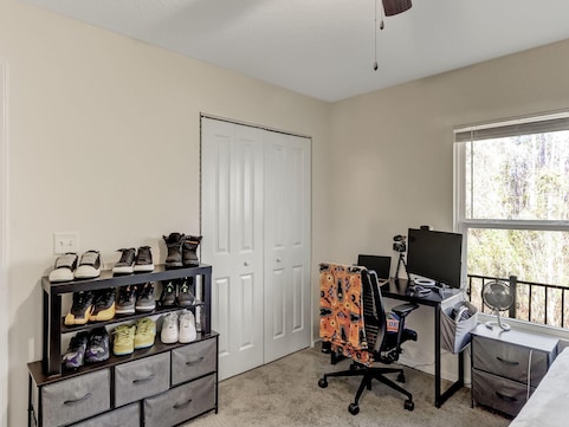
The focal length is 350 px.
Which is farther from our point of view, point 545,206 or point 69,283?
point 545,206

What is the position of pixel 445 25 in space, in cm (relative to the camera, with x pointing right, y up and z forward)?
(98, 114, 214)

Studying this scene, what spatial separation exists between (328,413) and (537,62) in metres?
2.81

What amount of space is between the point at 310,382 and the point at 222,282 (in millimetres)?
1072

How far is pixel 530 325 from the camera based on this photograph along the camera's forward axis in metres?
2.48

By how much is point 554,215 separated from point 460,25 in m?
1.43

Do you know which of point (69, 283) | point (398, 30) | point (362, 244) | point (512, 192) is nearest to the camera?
point (69, 283)

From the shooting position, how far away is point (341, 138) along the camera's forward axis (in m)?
3.64

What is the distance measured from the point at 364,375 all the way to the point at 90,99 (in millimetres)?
2667

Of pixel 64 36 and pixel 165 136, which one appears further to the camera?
pixel 165 136

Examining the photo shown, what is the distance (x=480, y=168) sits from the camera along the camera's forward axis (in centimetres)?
275

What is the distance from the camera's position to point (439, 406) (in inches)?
95.5

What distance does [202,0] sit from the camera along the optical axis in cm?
189

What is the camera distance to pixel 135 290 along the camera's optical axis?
85.9 inches

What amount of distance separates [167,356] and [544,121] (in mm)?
2957

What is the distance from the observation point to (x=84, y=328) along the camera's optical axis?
189 cm

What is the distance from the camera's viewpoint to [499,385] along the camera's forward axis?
2.28 meters

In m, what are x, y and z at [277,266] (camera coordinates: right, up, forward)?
(-0.07, -0.50, 3.24)

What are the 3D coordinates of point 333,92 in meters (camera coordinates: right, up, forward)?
(0.47, 1.18, 3.41)

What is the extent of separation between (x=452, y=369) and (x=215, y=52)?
3067 mm

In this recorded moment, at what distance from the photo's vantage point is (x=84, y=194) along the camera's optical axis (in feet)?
6.97

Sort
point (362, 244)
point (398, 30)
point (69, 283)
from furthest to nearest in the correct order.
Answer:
point (362, 244), point (398, 30), point (69, 283)
